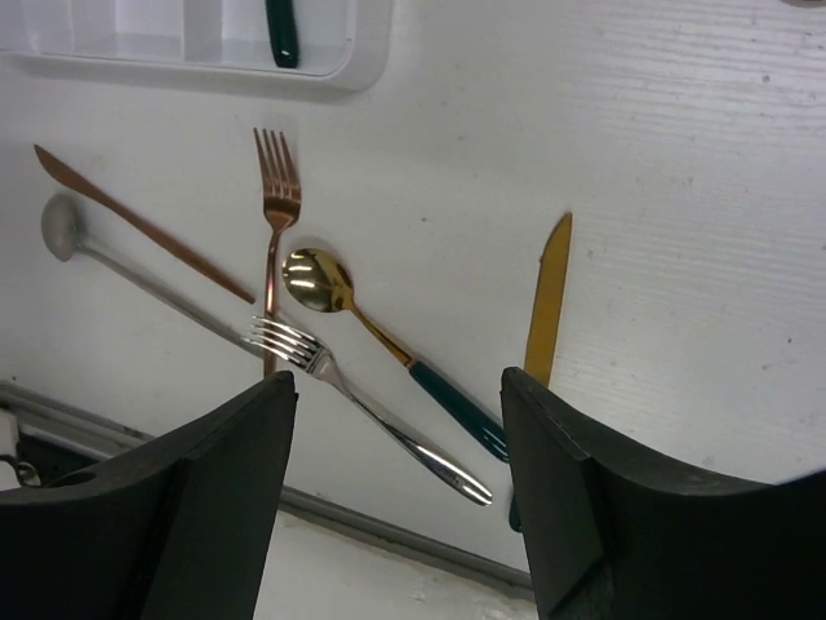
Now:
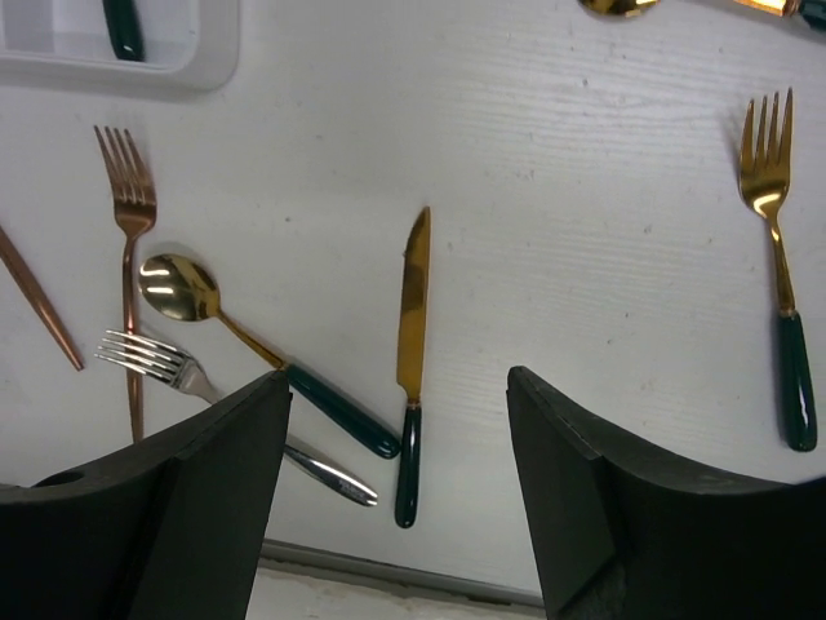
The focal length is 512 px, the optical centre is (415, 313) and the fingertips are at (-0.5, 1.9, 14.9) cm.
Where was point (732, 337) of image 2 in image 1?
out of view
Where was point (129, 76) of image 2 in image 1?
[287, 82]
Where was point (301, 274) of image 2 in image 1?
[434, 274]
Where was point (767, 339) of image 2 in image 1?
out of view
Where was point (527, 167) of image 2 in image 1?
[685, 173]
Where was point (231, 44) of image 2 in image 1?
[380, 46]
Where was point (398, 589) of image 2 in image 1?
[505, 588]
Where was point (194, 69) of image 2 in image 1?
[345, 72]
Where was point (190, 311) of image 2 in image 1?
[327, 305]
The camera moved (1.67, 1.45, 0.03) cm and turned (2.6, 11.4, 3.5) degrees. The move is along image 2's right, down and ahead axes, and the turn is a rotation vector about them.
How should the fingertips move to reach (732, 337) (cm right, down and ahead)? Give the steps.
Same point in image 1: out of view, so can't triangulate
Depth ≈ 27.8 cm
Right of the camera ≈ 17.4 cm
Down from the camera ≈ 1.3 cm
Offset = (right, down, depth) − fingertips = (17.4, 1.3, 27.8) − (-0.5, 1.9, 14.9) = (17.9, -0.6, 12.9) cm
If I closed now, would that point be between the fingertips? no
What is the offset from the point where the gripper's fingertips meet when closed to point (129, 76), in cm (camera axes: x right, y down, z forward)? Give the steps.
Same point in image 1: (287, 82)
Lens distortion: small
Corrected for the turn = (287, 82) rotated by (-2.6, -11.4, -3.5) degrees = (161, 105)
Shift in x = 161 − 129 = 32 px
Pixels from centre = 161 − 415 = -254 px
Depth = (focal length × move right − pixels from centre × move ahead) / shift = (512 × 1.67 − (-254) × 0.03) / 32 = (855.04 − (-7.62)) / 32 = 862.66 / 32 = 27.0 cm
Right of the camera ≈ -15.3 cm
Down from the camera ≈ -12.7 cm
Offset = (right, down, depth) − fingertips = (-15.3, -12.7, 27.0) − (-0.5, 1.9, 14.9) = (-14.8, -14.6, 12.1) cm
If I closed now, would that point be between the fingertips? no
